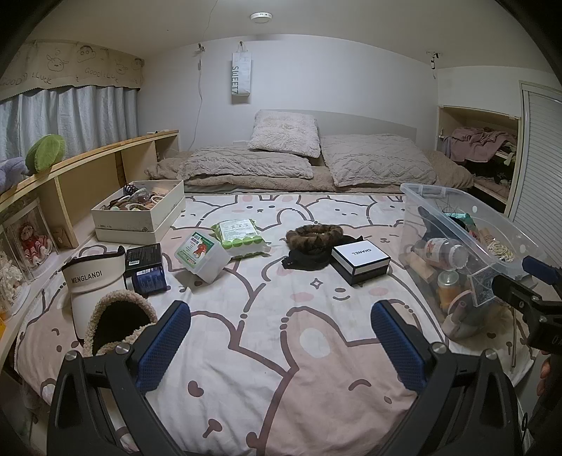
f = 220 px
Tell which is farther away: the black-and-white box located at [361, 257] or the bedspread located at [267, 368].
the black-and-white box

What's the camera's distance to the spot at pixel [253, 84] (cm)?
~109.9 cm

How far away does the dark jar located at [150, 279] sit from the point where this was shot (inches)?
~15.8 in

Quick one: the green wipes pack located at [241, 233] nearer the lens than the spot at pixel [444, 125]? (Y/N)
Y

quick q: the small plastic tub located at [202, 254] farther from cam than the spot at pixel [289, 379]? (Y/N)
Y

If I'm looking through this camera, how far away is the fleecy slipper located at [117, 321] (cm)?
~27.0 cm

